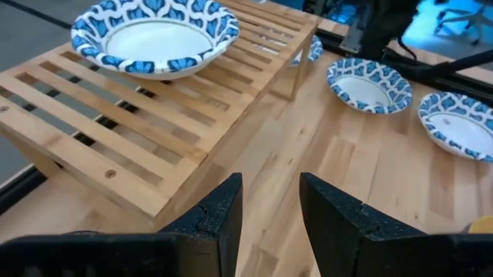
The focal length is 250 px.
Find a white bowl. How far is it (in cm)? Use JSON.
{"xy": [155, 39], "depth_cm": 33.3}
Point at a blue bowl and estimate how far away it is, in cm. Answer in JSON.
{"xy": [368, 85], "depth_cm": 64.7}
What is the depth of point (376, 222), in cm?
6.3
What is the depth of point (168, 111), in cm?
26.3
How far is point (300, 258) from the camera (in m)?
0.349
